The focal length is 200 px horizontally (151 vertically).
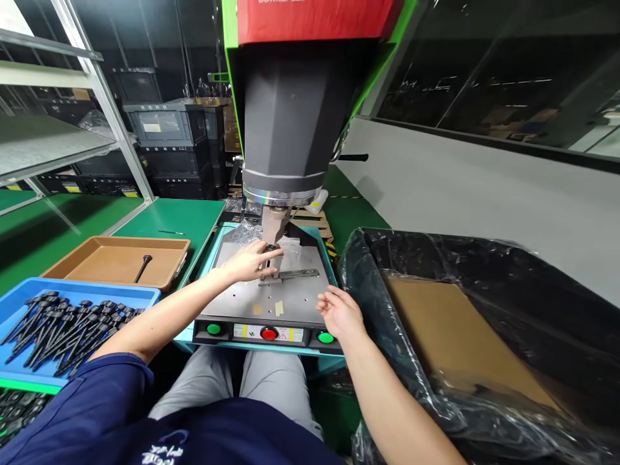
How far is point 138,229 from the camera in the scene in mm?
711

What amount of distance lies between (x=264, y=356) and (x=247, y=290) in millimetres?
235

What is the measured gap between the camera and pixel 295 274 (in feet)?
2.13

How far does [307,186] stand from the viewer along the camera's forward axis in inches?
13.09

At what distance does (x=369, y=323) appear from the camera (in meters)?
0.60

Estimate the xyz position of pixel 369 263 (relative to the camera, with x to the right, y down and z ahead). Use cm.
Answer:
(16.8, 12.3, 69.8)

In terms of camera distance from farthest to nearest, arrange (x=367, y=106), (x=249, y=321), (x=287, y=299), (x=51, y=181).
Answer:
(x=367, y=106) → (x=51, y=181) → (x=287, y=299) → (x=249, y=321)

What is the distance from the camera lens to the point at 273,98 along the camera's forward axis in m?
0.23

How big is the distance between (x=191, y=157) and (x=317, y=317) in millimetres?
1418

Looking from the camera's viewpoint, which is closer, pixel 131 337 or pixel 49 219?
pixel 131 337

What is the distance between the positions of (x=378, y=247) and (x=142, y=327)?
0.81 meters

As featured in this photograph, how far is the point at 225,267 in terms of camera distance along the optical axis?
0.38 m

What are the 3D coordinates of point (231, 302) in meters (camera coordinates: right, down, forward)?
(-0.210, 0.258, 0.522)

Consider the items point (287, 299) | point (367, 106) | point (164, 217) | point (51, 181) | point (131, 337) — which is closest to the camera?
point (131, 337)

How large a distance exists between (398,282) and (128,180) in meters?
1.88

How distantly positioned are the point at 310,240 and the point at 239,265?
1.506 ft

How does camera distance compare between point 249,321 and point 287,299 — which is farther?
point 287,299

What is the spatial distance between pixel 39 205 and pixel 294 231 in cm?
137.6

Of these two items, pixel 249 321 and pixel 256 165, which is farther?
pixel 249 321

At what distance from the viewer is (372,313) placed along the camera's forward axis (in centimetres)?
59.5

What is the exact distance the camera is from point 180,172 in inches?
49.47

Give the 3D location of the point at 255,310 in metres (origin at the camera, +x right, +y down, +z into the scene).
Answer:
(-0.142, 0.276, 0.524)

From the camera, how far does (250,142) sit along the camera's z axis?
0.28 meters
